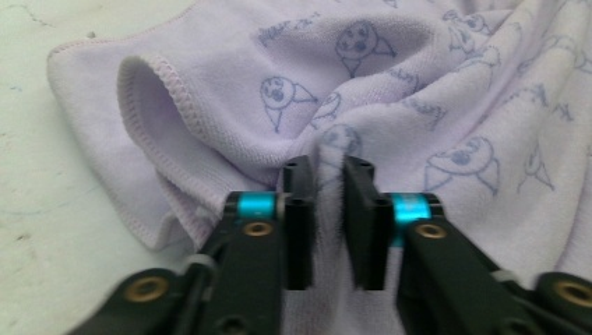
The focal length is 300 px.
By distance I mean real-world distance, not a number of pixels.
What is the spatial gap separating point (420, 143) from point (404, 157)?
0.034 ft

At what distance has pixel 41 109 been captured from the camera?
0.557 feet

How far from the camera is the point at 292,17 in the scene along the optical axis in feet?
0.763

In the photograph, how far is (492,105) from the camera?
152mm

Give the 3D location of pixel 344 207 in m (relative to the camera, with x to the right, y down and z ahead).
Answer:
(0.016, 0.013, 0.097)

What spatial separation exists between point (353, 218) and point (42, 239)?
13.7 cm

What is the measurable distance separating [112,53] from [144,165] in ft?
0.268

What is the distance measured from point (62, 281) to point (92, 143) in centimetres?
6.5

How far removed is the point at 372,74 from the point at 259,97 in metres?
0.063

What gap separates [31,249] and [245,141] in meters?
0.107

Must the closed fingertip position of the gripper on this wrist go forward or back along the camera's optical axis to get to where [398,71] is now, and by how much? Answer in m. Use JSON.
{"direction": "forward", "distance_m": 0.029}

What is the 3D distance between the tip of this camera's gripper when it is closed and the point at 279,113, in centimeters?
3.8

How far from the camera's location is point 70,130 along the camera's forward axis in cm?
16.3

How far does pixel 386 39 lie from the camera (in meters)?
0.149

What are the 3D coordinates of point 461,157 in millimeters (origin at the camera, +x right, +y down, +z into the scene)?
(68, -4, 122)

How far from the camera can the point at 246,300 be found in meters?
0.050

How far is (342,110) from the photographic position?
123mm

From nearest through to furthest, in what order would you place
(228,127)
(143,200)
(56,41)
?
(228,127) < (143,200) < (56,41)

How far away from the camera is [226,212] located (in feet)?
0.269

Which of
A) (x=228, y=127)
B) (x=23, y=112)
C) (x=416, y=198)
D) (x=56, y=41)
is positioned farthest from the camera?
(x=56, y=41)

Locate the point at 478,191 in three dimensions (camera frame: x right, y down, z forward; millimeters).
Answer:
(70, 10, 115)

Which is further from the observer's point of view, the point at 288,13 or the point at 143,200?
the point at 288,13

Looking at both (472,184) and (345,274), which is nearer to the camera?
(345,274)

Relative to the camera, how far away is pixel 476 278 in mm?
56

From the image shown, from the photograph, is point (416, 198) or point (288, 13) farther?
point (288, 13)

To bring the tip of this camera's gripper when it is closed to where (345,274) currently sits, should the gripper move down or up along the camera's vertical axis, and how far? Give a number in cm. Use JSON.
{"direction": "down", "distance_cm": 2.7}

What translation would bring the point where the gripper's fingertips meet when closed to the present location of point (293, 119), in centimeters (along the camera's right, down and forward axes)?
(-1.1, -2.7, 1.9)
